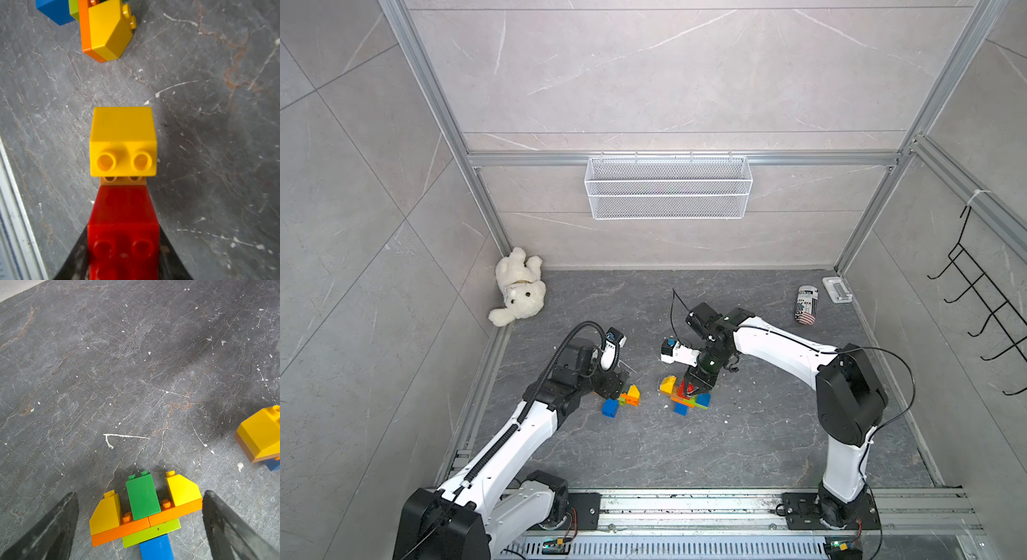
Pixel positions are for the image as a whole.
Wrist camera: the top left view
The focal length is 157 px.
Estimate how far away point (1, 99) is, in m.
0.227
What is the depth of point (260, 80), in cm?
12.5
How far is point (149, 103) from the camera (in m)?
0.156
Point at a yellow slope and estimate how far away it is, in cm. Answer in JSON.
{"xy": [123, 135], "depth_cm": 8.2}
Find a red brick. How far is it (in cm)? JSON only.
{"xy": [123, 210], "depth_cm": 7.7}
